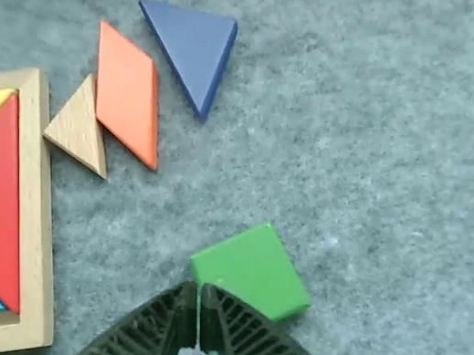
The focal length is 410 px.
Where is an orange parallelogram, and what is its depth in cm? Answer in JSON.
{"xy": [128, 92], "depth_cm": 17.8}
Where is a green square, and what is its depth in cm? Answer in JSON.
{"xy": [249, 271], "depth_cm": 15.4}
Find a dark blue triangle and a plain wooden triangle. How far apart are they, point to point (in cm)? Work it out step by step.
Dark blue triangle: at (193, 46), depth ~ 17.8 cm
Plain wooden triangle: at (78, 129), depth ~ 17.6 cm
Difference in the image plane ~ 6.1 cm
Depth difference = 17.8 - 17.6 = 0.2 cm
Total distance = sqrt(difference in the image plane**2 + depth difference**2) = sqrt(6.1**2 + 0.2**2) = 6.1 cm
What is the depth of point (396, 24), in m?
0.18
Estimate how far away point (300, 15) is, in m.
0.19
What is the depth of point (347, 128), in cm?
17.5
